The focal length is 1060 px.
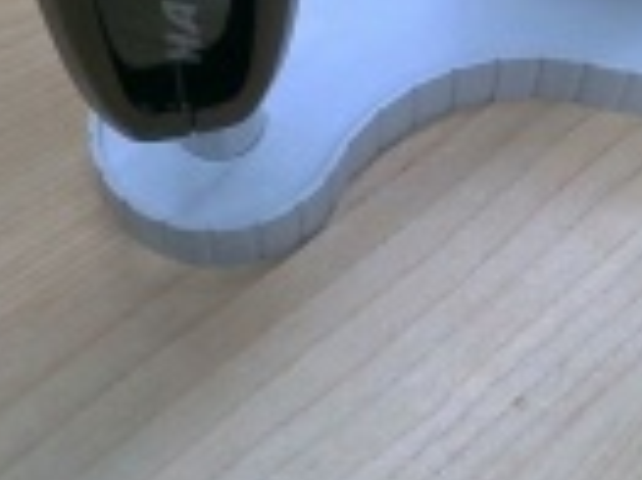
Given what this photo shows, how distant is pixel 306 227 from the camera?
0.23m

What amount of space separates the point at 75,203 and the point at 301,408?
0.227ft

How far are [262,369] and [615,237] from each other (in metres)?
0.08

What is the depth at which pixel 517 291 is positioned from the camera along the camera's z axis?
22.9cm

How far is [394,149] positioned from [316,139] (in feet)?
0.08

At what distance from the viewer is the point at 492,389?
0.22m

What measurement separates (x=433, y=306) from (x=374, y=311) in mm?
12

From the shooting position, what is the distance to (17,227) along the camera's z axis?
236 millimetres

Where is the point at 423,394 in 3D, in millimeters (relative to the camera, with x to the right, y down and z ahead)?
(21, 30, 219)

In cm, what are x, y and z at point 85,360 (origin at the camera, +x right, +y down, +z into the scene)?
(-4.8, 2.4, 22.2)

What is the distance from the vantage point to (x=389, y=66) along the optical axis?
0.24 metres

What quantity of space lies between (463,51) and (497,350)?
0.224 ft

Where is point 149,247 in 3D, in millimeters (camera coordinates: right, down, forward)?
(-37, 1, 233)

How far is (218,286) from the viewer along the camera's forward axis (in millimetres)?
229

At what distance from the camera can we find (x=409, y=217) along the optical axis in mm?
237

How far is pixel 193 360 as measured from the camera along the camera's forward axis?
0.728 feet

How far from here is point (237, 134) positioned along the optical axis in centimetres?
22.4
